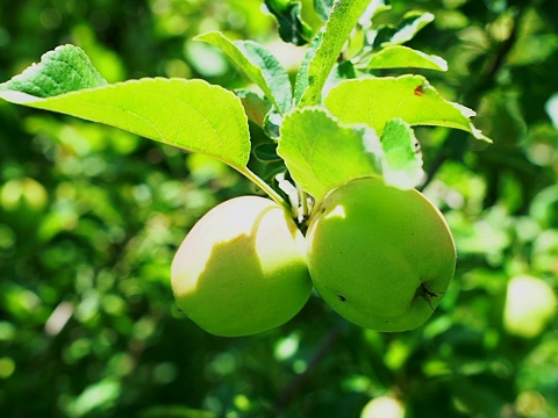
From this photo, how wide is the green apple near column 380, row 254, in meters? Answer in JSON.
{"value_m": 0.058}

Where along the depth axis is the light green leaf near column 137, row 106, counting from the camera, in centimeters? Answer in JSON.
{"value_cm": 39.2}

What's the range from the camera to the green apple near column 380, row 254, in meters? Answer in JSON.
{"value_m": 0.401}

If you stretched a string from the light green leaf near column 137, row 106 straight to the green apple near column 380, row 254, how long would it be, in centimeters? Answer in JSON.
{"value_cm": 10.2}

